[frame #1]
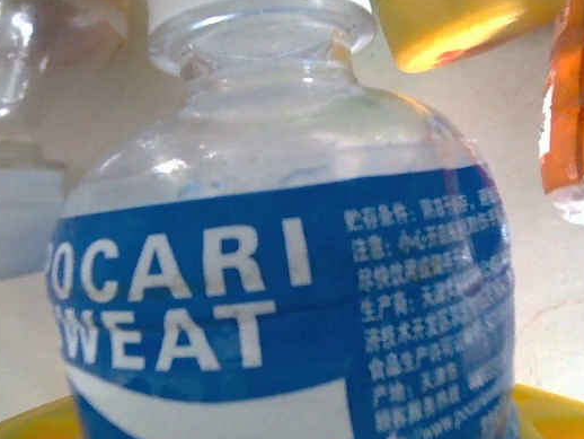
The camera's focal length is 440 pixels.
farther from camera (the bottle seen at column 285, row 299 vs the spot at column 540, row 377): The spot at column 540, row 377.
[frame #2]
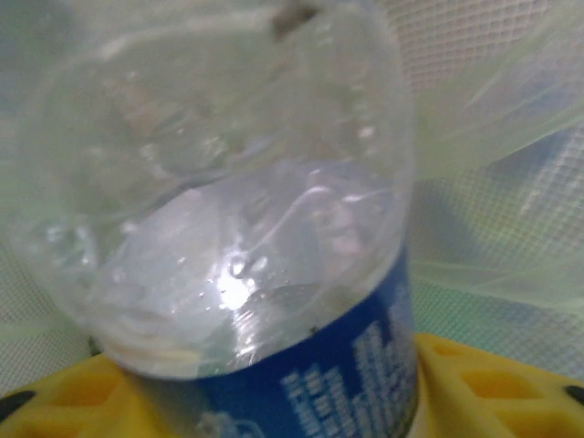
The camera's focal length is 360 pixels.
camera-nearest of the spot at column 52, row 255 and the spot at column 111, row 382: The spot at column 111, row 382.
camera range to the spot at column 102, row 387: 7 cm.
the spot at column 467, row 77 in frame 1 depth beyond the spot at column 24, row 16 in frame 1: 5 cm.
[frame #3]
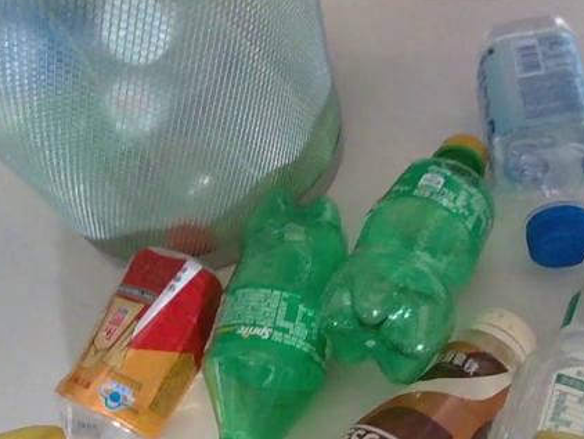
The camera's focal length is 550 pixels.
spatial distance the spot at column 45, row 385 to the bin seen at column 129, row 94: 20 cm.
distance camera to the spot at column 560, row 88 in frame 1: 9 cm.
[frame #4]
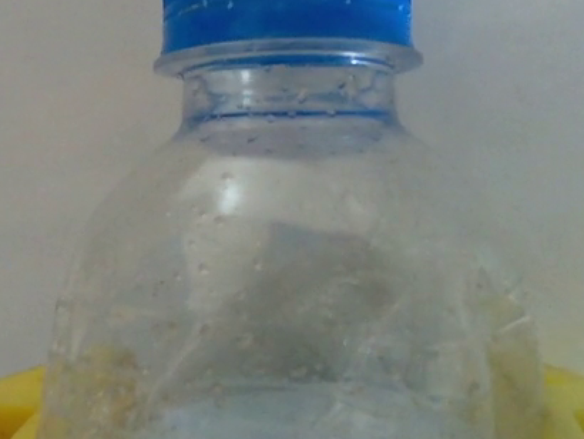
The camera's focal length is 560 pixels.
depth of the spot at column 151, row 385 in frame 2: 7 cm.
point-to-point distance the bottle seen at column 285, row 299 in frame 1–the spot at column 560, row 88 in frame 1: 7 cm.
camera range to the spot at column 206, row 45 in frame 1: 7 cm.
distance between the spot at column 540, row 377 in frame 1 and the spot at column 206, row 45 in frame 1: 12 cm.
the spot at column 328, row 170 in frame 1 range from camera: 5 cm.
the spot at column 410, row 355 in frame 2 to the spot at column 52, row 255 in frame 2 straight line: 12 cm.
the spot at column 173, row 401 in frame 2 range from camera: 6 cm.
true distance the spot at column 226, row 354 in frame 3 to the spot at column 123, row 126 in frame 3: 12 cm.
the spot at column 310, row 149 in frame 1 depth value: 6 cm.
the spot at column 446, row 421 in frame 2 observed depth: 7 cm.
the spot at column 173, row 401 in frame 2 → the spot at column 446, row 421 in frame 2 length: 5 cm.
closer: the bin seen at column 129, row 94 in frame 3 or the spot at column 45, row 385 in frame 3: The bin seen at column 129, row 94 in frame 3.
